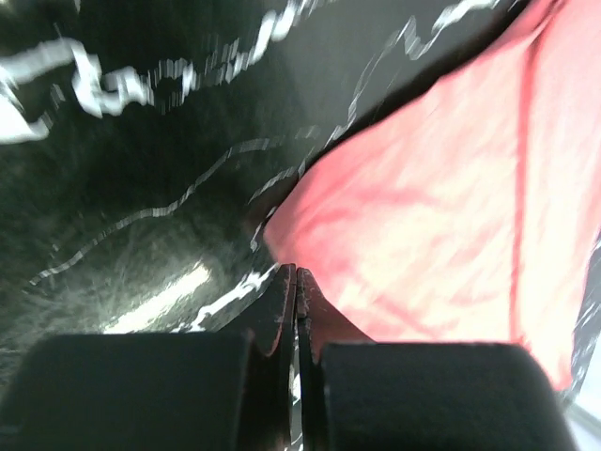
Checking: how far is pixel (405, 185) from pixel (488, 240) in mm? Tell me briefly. 130 mm
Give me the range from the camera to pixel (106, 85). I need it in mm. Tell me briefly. Looks like 121 mm.
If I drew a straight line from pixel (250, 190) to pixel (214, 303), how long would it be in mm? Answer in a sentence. That's roughly 59 mm.
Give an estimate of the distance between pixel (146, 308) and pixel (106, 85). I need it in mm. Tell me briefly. Best guess: 93 mm.
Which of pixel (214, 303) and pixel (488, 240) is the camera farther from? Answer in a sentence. Pixel (488, 240) is more distant.
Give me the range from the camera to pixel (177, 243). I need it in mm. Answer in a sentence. It's roughly 157 mm from the lens.
